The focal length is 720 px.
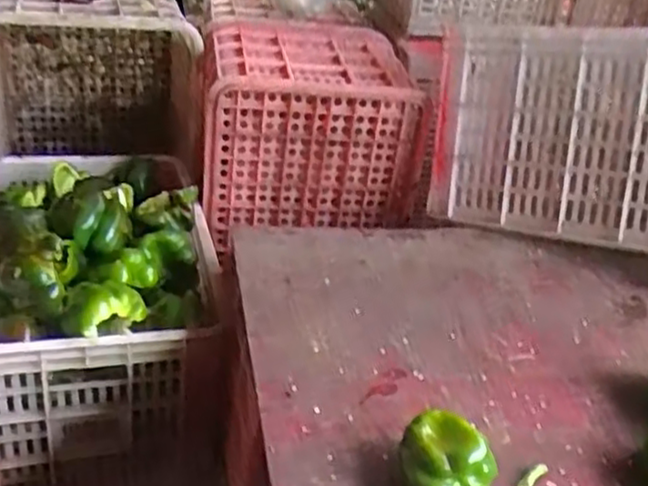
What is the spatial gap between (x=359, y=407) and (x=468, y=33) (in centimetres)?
59.2

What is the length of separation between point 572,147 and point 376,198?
33.3 centimetres

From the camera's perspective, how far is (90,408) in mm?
923

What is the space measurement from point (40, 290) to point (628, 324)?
2.423 ft

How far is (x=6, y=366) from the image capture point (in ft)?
2.789

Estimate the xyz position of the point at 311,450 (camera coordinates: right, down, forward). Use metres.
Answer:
(-0.011, 0.192, 0.667)

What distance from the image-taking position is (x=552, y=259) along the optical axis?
39.66 inches

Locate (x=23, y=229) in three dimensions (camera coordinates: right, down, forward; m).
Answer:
(-0.440, -0.019, 1.045)

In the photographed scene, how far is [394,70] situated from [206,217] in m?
0.405

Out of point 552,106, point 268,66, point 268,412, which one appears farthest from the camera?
point 268,66

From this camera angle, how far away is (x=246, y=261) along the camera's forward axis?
890mm

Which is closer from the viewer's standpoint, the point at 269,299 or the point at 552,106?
the point at 269,299

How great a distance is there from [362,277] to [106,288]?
33.5cm

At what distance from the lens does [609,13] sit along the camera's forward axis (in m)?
1.390

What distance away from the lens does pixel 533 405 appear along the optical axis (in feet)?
2.462

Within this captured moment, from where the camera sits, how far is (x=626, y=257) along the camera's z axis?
1030 millimetres

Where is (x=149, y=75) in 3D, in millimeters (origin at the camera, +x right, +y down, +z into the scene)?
(-409, -392, 1675)

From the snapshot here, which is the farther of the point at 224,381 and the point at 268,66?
the point at 268,66

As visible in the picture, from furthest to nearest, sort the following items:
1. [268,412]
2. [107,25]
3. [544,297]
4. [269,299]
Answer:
[107,25], [544,297], [269,299], [268,412]

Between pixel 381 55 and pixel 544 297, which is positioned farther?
pixel 381 55

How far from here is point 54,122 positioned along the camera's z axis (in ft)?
5.608

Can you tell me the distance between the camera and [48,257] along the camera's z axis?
35.89 inches

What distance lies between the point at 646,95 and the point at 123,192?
2.598 ft
